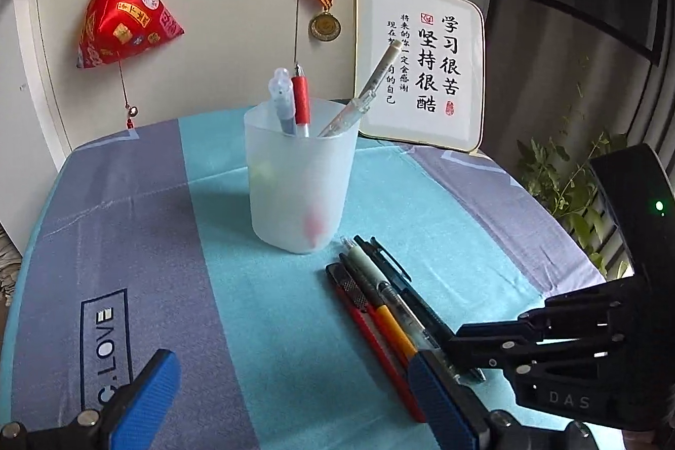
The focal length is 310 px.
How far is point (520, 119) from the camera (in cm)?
62.3
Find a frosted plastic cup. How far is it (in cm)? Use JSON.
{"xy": [297, 176], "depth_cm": 18.0}
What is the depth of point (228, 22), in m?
0.451
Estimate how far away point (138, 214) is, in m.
0.253
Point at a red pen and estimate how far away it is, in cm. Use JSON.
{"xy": [356, 304], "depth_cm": 19.4}
